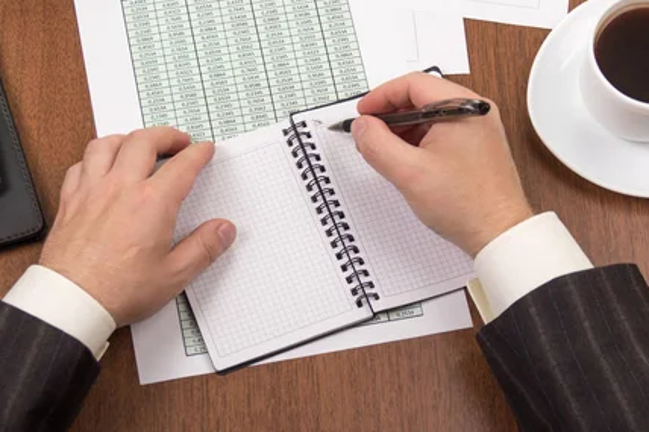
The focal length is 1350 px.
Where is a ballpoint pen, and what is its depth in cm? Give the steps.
Position in the image: (426, 114)
Opposite edges: (329, 128), (489, 105)
Size in the image = √((489 - 329)² + (128 - 105)²) = 162 px
Physical size ≈ 10.4 cm
Distance from the camera = focal length · physical size / size in the image = 1350 · 10.4 / 162 = 86.7 cm
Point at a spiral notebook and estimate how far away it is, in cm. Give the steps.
Position in the image: (307, 241)
Opposite edges: (176, 235), (461, 250)
Size in the image = √((461 - 176)² + (250 - 235)²) = 285 px
Physical size ≈ 19.4 cm
Distance from the camera = focal length · physical size / size in the image = 1350 · 19.4 / 285 = 91.9 cm
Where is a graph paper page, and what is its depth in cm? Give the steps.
Position in the image: (264, 256)
Opposite edges: (243, 135), (279, 350)
Size in the image = √((279 - 243)² + (350 - 135)²) = 218 px
Physical size ≈ 14.8 cm
Distance from the camera = focal length · physical size / size in the image = 1350 · 14.8 / 218 = 91.7 cm
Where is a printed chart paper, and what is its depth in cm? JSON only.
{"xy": [232, 90], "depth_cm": 94.7}
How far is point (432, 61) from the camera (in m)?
0.959
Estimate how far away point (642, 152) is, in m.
0.923
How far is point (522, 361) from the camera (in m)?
0.838
